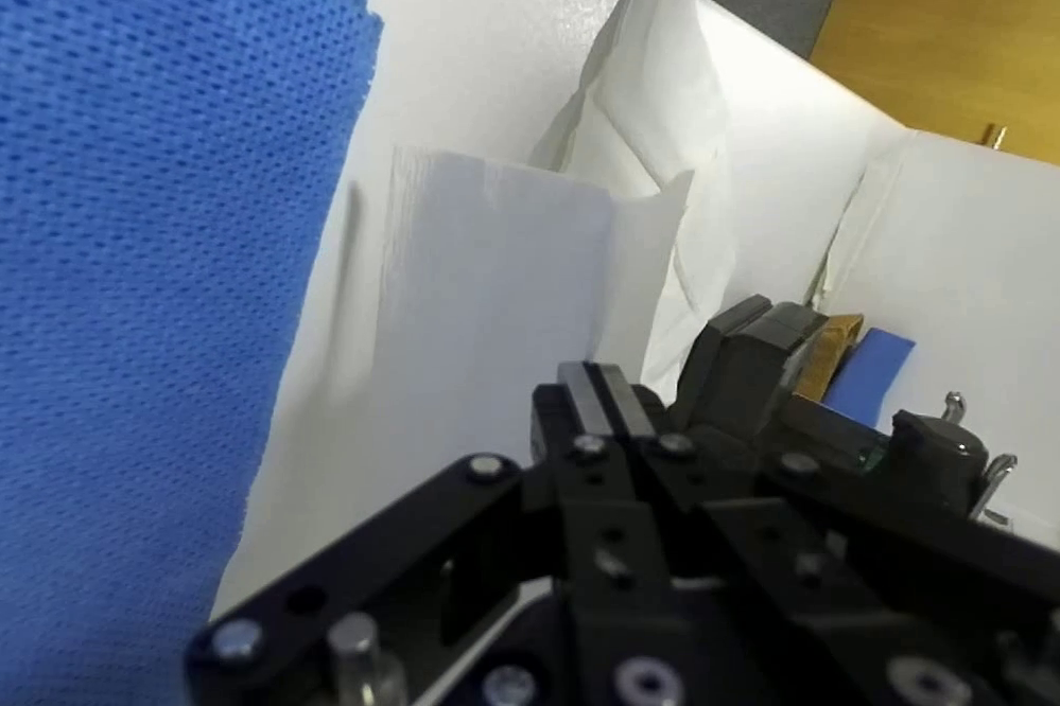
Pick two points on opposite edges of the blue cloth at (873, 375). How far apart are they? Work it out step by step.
Real span ≈ 9.7 cm
Edges: (845, 362), (891, 384)
Apparent span = √((891 - 845)² + (384 - 362)²) = 51 px
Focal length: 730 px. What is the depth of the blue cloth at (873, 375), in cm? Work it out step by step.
Depth = focal length · real span / apparent span = 730 · 9.7 / 51 = 138.8 cm
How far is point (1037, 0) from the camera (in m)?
3.009
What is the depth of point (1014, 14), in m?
3.057
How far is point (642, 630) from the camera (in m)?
0.077
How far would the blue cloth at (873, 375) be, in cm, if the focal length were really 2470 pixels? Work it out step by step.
Depth = focal length · real span / apparent span = 2470 · 9.7 / 51 = 469.8 cm
